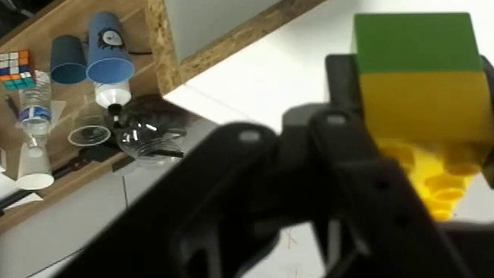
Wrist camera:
Operator: wondering how long the green brick seen at x=405, y=43 is
In cm, please. Leave out the unit.
Robot: 3.5
Operator: Estimate depth: the green brick seen at x=405, y=43. In cm, please. Leave out the unit.
Robot: 16.0
